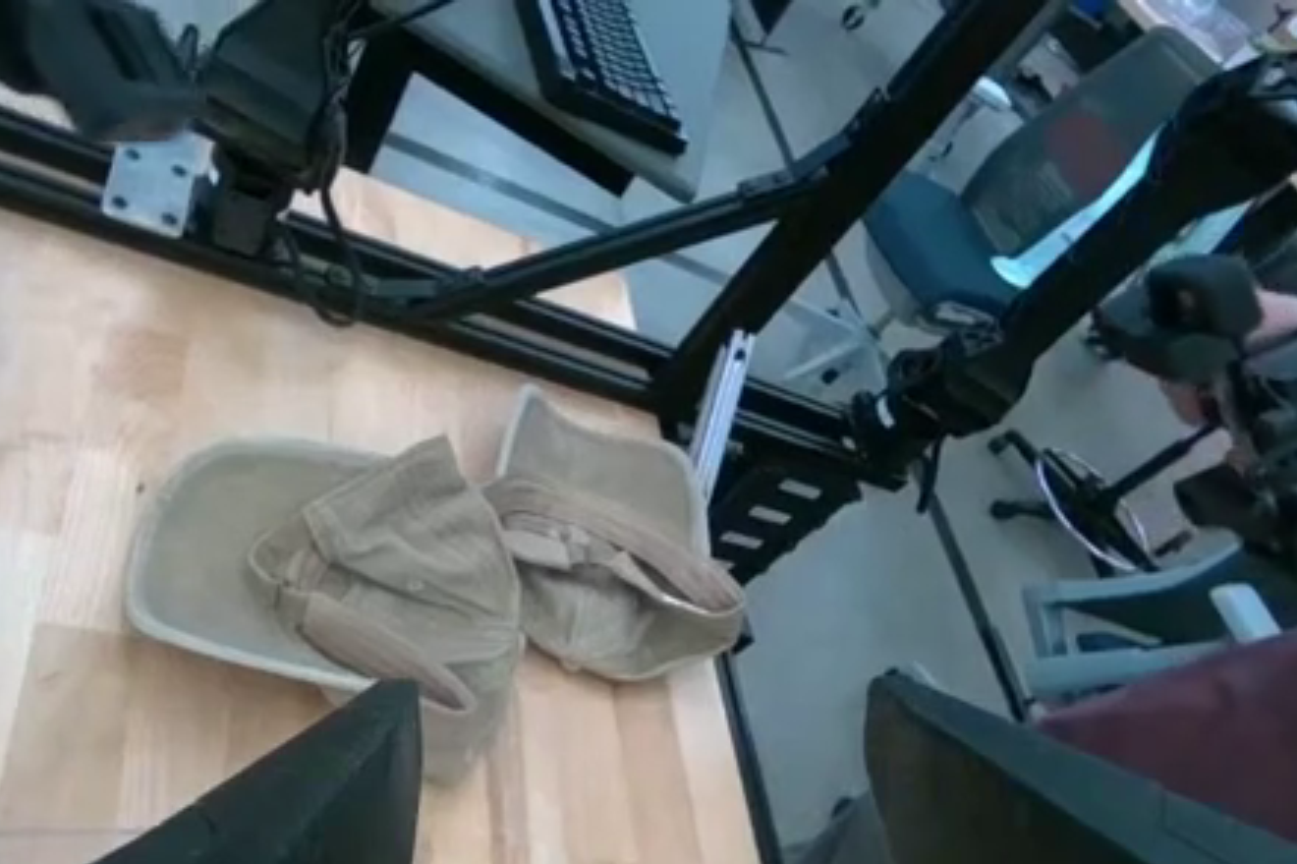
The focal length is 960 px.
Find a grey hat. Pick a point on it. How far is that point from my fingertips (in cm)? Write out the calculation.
Where the fingertips would meet: at (633, 707), depth ≈ 11.0 cm
Grey hat: at (322, 570), depth ≈ 53.5 cm
Ahead = object depth - fingertip depth = 53.5 - 11.0 = 42.5 cm
Right of the fingertips ≈ -13.4 cm
Down from the fingertips ≈ -0.2 cm
Total distance = sqrt(ahead^2 + right^2 + down^2) = sqrt(42.5^2 + (-13.4)^2 + (-0.2)^2) = 44.6 cm
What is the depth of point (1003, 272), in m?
2.48
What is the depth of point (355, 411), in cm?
63.8
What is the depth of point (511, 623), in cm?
56.2
